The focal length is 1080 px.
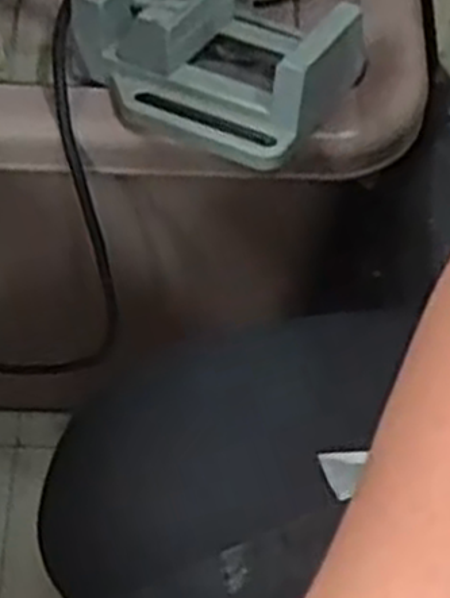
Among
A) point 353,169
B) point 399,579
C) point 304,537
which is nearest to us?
point 399,579

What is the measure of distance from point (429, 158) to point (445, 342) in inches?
10.65

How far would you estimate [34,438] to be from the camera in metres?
0.885

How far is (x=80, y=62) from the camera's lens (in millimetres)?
588

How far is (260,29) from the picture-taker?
0.613m

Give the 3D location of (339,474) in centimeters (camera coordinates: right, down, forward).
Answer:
(4.0, 6.2, 37.7)

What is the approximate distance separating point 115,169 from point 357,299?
0.220 metres

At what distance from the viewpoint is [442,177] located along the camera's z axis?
23.45 inches

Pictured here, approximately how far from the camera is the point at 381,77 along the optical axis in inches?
23.60

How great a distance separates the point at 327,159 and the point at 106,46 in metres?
0.129

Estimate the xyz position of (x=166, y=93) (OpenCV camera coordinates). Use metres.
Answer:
(-0.031, -0.105, 0.571)

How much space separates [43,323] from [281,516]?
0.435 meters

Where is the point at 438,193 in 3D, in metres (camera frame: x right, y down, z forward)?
(0.113, -0.055, 0.590)

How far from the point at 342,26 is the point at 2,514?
0.490 metres

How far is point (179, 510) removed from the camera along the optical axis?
38.7 cm

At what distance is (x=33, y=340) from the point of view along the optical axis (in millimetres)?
801

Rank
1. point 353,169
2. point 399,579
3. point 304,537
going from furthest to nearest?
point 353,169 → point 304,537 → point 399,579

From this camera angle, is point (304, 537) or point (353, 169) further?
point (353, 169)

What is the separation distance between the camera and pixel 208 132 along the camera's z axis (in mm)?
552

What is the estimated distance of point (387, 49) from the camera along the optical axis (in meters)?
0.605

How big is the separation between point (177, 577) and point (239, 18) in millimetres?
344

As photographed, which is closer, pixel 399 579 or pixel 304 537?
pixel 399 579
